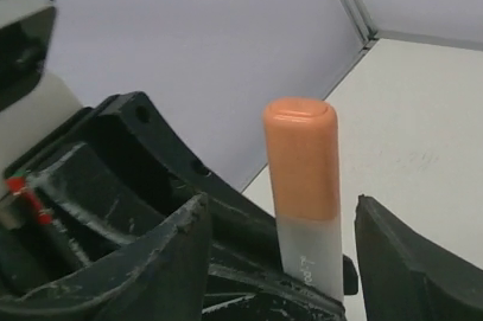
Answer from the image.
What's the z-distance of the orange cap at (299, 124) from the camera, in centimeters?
14.0 cm
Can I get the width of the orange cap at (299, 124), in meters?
0.022 m
